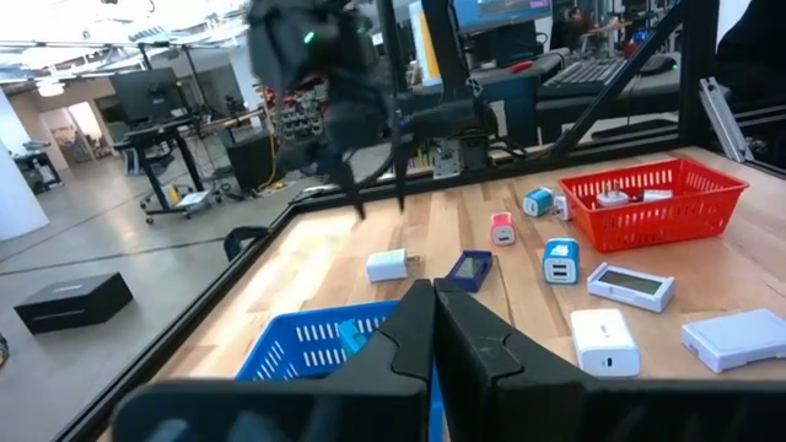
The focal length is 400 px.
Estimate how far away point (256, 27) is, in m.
0.332
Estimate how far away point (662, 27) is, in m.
0.609
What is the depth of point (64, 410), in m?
1.693
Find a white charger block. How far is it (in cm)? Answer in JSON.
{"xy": [386, 264], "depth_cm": 47.4}
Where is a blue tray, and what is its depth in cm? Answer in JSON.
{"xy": [299, 351], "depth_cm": 34.6}
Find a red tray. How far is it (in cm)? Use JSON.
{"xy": [689, 216], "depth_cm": 40.1}
